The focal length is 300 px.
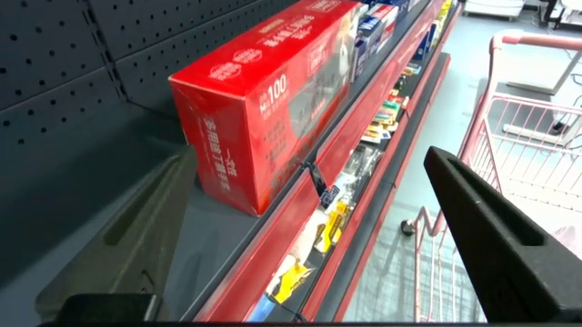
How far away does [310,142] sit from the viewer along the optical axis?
0.324 meters

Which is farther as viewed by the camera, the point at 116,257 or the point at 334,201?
the point at 334,201

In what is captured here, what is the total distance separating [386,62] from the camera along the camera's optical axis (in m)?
0.504

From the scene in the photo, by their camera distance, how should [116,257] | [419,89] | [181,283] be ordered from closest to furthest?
[116,257] → [181,283] → [419,89]

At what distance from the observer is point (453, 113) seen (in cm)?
201.2

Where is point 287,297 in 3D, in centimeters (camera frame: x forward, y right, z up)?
(65.1, -0.4, -27.9)

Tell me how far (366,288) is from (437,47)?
1.281 m

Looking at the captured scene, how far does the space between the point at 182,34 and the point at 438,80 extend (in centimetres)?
199.7

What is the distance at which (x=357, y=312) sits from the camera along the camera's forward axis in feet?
3.687

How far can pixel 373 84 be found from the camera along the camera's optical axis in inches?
18.19

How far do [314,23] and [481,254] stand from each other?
250mm

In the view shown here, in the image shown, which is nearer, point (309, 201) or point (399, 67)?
point (309, 201)

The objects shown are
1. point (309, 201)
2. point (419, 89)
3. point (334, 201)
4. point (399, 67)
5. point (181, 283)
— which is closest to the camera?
point (181, 283)

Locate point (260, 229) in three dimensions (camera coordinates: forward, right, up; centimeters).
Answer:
(26.2, -2.5, -5.3)

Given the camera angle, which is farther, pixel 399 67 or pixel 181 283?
pixel 399 67

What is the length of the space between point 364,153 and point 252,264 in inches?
28.87

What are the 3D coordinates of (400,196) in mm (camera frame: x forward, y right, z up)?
(1507, 553, -143)

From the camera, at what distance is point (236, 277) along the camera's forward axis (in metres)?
0.235

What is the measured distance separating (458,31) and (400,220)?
8.098ft

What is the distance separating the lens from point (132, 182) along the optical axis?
0.312 meters

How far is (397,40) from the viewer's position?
58.4cm

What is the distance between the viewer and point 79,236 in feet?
0.886

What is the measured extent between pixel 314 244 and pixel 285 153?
48.6cm
